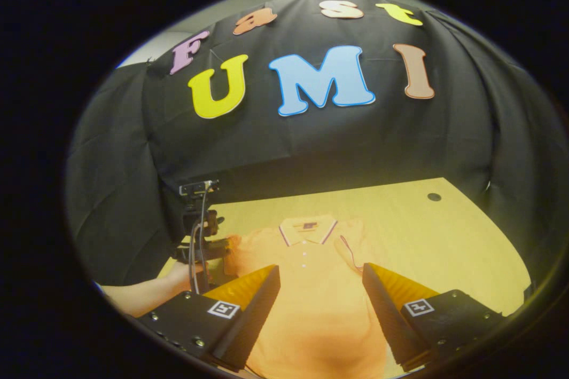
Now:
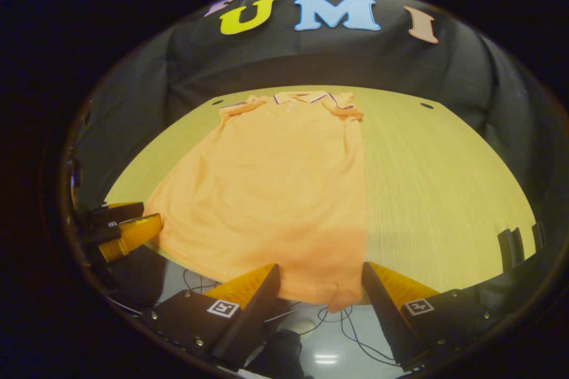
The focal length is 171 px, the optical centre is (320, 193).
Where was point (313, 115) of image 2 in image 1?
[332, 272]
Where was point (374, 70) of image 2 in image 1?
[375, 164]
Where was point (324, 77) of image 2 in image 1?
[324, 182]
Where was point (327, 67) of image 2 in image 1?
[326, 170]
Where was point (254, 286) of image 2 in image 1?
on the gripper
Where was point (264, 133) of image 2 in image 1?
[292, 307]
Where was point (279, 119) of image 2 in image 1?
[299, 282]
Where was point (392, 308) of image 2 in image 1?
on the gripper
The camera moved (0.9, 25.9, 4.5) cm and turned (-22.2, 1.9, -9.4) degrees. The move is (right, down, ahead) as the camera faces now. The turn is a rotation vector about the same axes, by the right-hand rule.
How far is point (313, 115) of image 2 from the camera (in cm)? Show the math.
Match in image 1: (332, 272)
Lens distortion: too large to triangulate
Estimated depth: about 34.9 cm
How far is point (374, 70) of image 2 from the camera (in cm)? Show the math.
Match in image 1: (375, 164)
Lens distortion: too large to triangulate
Estimated depth: about 51.1 cm
